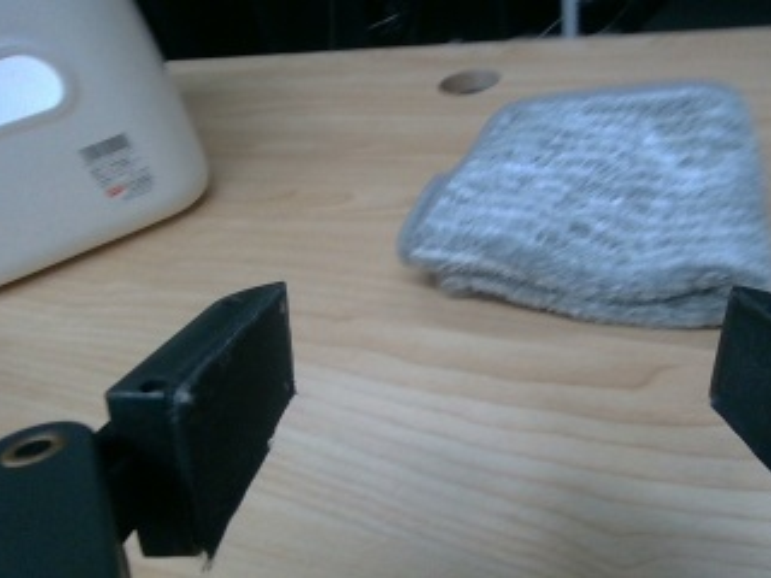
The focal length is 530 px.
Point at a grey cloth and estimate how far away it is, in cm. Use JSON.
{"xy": [603, 205], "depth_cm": 23.5}
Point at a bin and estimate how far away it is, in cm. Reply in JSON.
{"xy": [49, 145], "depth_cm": 27.0}
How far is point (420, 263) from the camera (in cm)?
22.3
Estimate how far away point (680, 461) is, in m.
0.165
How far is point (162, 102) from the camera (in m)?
0.292
